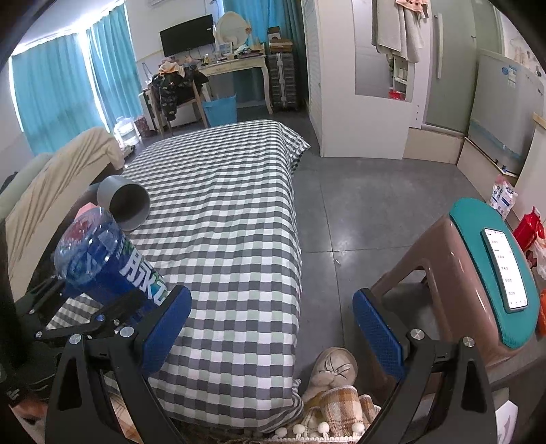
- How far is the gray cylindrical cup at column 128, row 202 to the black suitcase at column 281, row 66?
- 217.6 centimetres.
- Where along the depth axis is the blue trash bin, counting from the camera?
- 175.3 centimetres.
